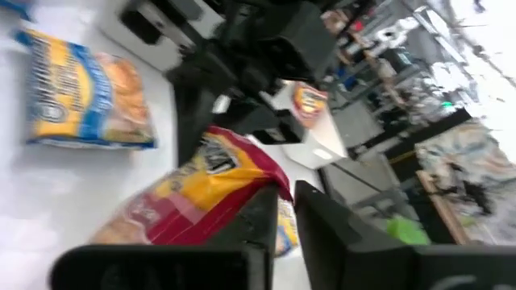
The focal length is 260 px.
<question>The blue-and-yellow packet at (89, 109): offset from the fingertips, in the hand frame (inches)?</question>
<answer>6.7 to the left, 0.1 up and 5.6 forward</answer>
